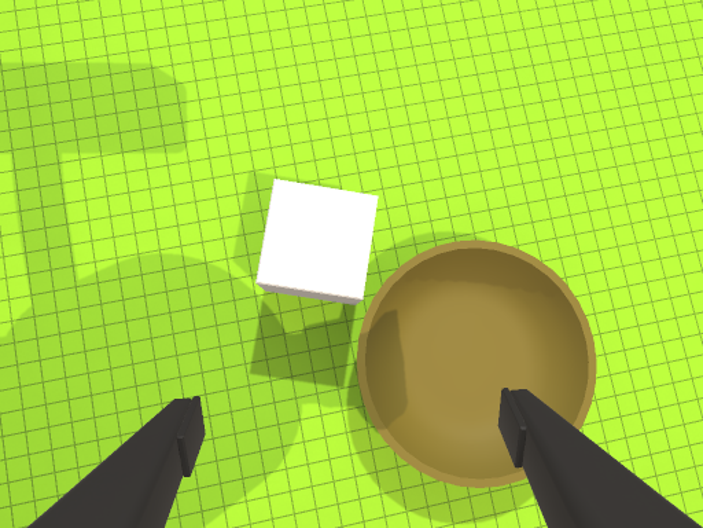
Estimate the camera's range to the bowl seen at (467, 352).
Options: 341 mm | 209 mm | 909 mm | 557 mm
209 mm

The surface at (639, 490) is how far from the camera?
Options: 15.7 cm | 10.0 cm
10.0 cm

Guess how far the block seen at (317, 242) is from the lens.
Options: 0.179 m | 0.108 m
0.179 m

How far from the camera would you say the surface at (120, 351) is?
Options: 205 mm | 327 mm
205 mm

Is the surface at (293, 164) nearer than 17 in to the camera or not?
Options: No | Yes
Yes

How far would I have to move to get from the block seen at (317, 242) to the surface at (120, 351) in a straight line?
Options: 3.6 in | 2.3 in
3.6 in

